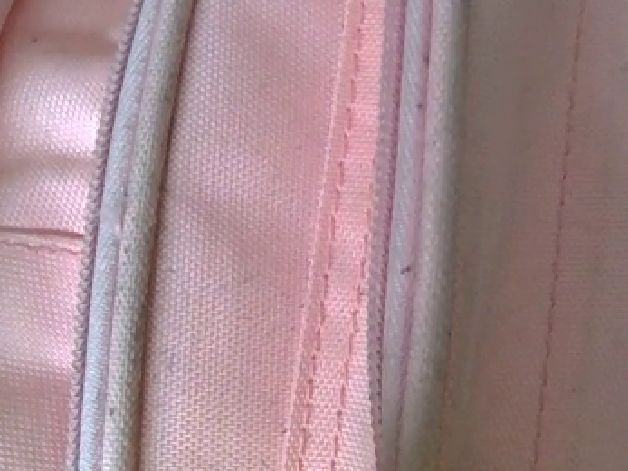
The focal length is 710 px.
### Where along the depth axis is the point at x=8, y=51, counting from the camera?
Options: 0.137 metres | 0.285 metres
0.137 metres

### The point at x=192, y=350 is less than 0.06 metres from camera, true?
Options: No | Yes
No

